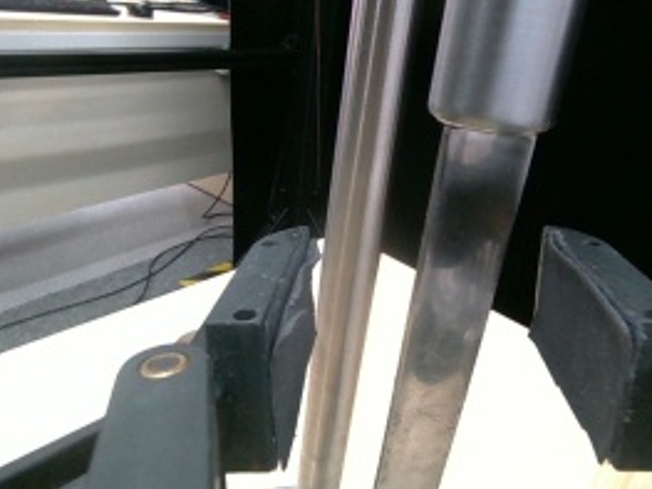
Q1. For this image, is the camera closer to the handle at [457, 299] or not, when compared with the point at [251, 219]?
A1. yes

Q2. For this image, is the camera closer to the point at [172, 219] or not, when compared with the point at [435, 408]?
A2. no

Q3. For this image, is the camera closer to the point at [268, 80] or not, when compared with the point at [603, 482]?
A3. no

Q4. For this image, is the camera closer to the point at [509, 455] or not, when compared with the point at [221, 328]?
A4. no

Q5. What distance separates the point at [172, 219] from the point at [435, 408]?
A5. approximately 2.060 metres

Q6. Length of the straight line joining the point at [509, 455] and the handle at [457, 299]?
A6. approximately 0.324 metres

